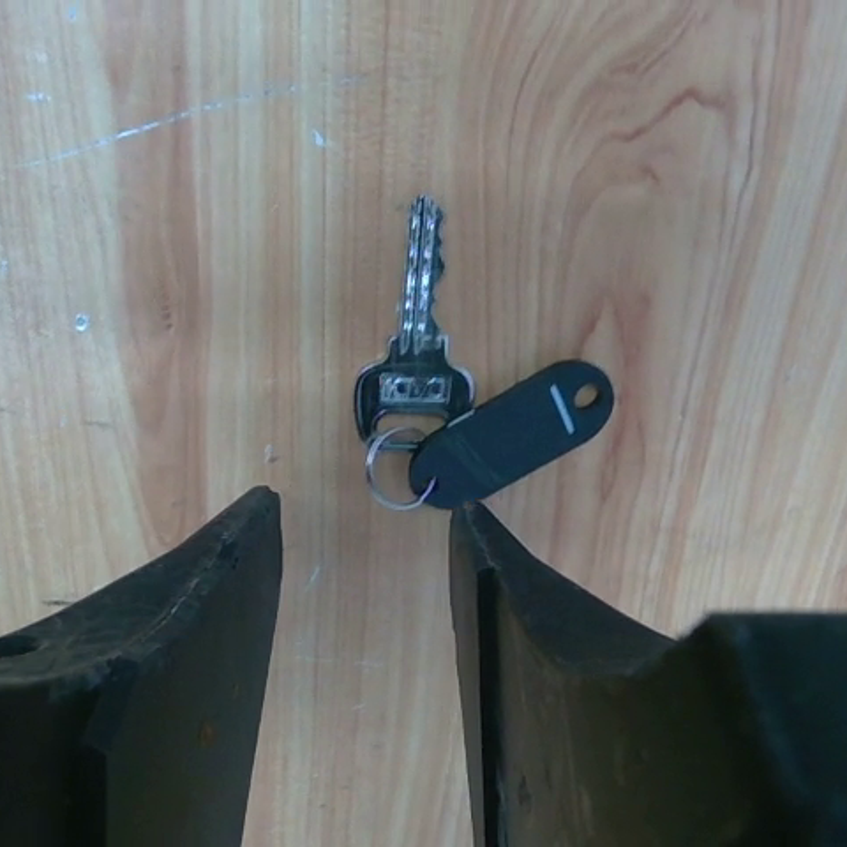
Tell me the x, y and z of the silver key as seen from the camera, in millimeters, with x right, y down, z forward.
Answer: 4, -7, 158
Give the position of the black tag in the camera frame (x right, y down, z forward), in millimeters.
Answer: 32, 1, 164
